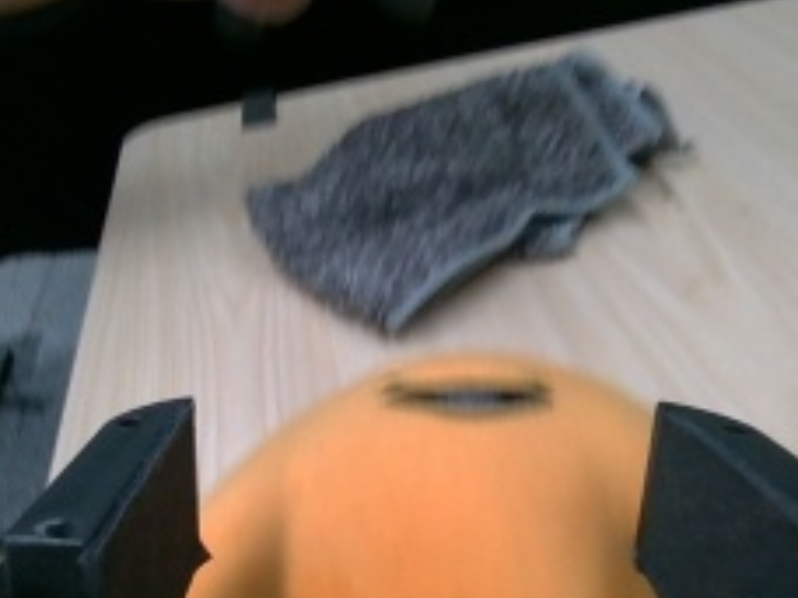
Give an estimate of the overall length of the cloth @ (467, 180). Report lengths in cm. Reply in plain English.
Answer:
17.5 cm.
i need the depth for the cloth @ (467, 180)
Report lengths in cm. Reply in plain English.
Answer:
Maybe 31.5 cm.
